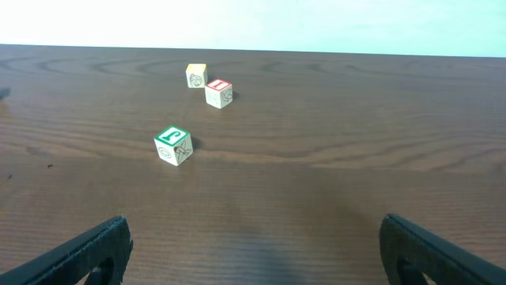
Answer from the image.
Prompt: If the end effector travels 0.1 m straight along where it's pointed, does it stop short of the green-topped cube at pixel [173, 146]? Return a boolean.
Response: True

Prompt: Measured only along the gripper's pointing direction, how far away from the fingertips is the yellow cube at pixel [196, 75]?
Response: Roughly 35.2 cm.

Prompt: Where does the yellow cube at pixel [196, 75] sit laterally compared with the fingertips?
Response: Should be 9.1 cm to the left.

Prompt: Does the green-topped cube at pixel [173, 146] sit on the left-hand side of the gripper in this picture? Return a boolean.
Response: True

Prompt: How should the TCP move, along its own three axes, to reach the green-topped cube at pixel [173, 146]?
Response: It's 8.5 cm to the left, 4.9 cm down and 17.9 cm forward.

